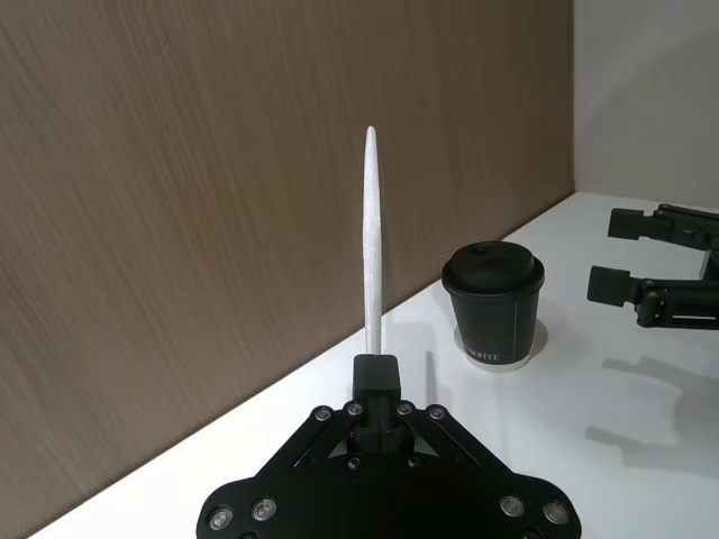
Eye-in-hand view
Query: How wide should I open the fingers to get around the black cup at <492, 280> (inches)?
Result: 3.0 inches
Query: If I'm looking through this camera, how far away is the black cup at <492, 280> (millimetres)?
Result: 370 millimetres
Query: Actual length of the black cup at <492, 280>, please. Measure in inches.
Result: 4.5 inches
